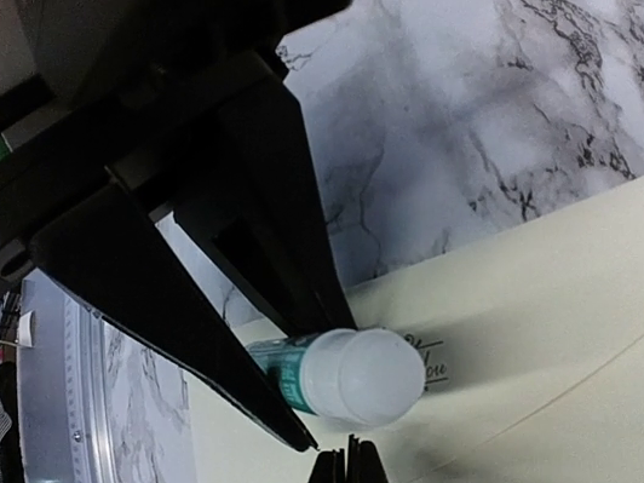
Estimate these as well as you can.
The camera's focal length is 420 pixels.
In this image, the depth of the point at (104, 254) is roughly 6.5 cm.
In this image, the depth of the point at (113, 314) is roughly 6.6 cm.
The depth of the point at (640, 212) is 7.6 cm.
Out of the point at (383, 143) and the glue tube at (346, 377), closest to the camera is the glue tube at (346, 377).
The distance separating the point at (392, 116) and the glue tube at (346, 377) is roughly 9.1 cm.
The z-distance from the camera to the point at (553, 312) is 8.6 cm.
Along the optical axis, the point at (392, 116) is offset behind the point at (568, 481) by 5.7 cm.
